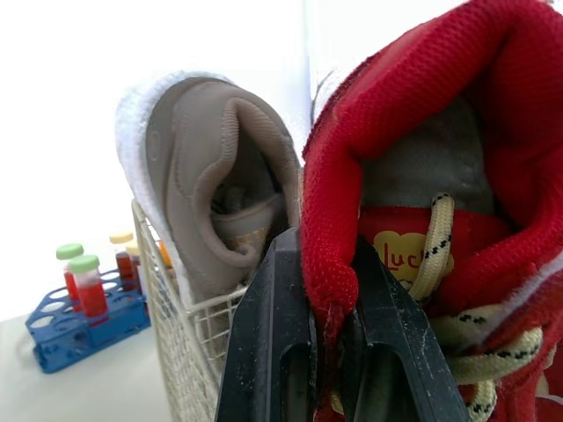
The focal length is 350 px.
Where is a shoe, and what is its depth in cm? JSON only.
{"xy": [208, 157], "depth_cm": 15.2}
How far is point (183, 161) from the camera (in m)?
0.15
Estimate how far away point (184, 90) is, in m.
0.17
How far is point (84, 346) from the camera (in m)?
0.42
